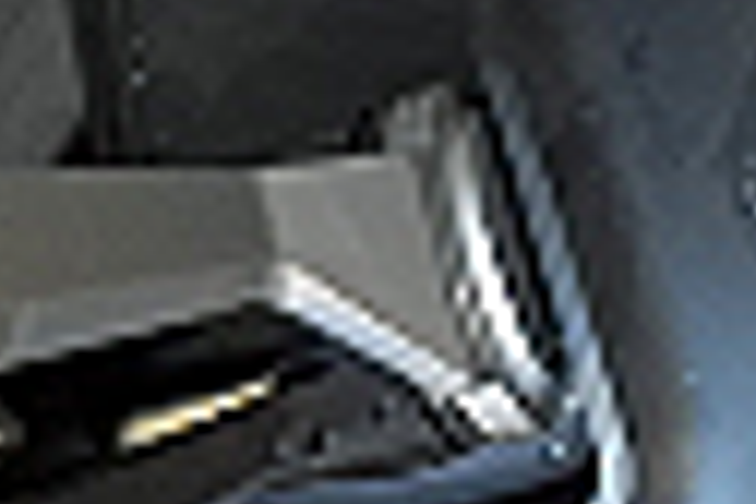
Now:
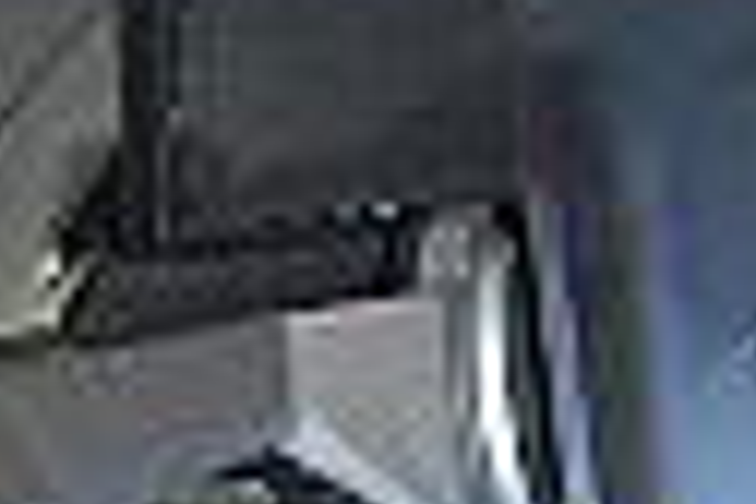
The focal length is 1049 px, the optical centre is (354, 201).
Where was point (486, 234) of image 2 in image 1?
[450, 110]
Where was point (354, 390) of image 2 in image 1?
[335, 239]
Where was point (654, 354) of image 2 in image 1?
[634, 210]
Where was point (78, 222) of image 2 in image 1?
hidden
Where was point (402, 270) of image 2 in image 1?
[369, 139]
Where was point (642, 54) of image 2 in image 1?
out of view
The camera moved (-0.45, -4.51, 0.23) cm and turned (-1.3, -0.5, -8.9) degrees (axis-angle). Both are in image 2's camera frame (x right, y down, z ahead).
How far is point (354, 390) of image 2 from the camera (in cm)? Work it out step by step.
Match in image 1: (335, 239)
Lens distortion: small
With the camera's turn undone = (335, 239) rotated by (1.3, 0.5, 8.9) degrees = (340, 213)
Shift in y = 213 − 390 = -177 px
Pixels from centre = 213 − 201 = 12 px
Depth = (focal length × move down − pixels from centre × move ahead) / shift = (1049 × (-4.51) − 12 × 0.23) / (-177) = (-4730.99 − 2.76) / (-177) = -4733.75 / (-177) = 26.7 cm
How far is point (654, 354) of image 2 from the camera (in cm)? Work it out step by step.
Match in image 1: (634, 210)
Lens distortion: small
With the camera's turn undone = (634, 210) rotated by (1.3, 0.5, 8.9) degrees = (641, 230)
Shift in y = 230 − 354 = -124 px
Pixels from centre = 230 − 201 = 29 px
Depth = (focal length × move down − pixels from centre × move ahead) / shift = (1049 × (-4.51) − 29 × 0.23) / (-124) = (-4730.99 − 6.67) / (-124) = -4737.66 / (-124) = 38.2 cm
